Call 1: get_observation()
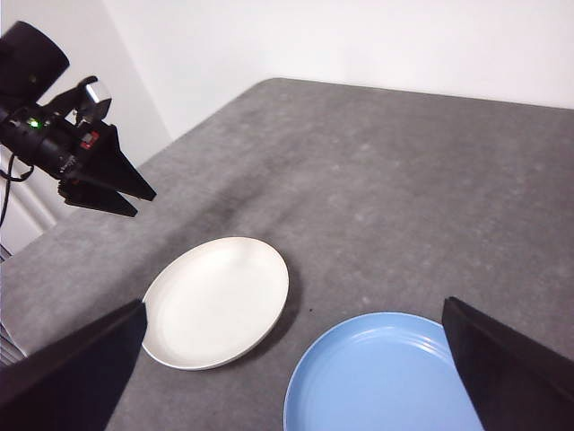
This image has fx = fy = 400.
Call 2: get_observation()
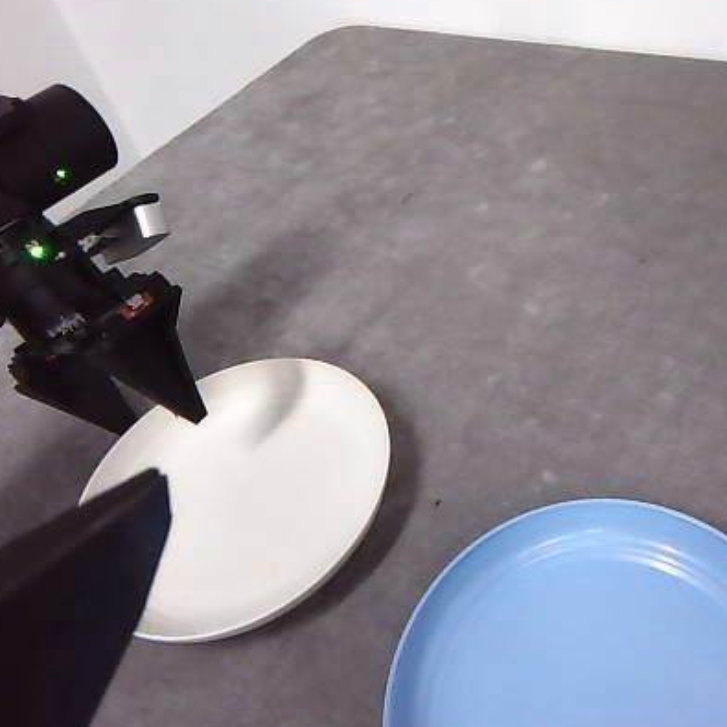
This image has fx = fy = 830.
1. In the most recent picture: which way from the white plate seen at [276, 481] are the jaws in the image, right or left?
right
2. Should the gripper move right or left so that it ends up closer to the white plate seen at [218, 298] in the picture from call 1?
left
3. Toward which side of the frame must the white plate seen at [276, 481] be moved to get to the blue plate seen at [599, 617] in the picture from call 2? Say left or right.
right
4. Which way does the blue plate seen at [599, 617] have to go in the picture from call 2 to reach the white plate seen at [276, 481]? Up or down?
up
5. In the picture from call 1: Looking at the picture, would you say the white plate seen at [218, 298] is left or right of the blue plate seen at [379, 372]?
left
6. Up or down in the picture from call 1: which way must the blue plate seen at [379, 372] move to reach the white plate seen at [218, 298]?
up
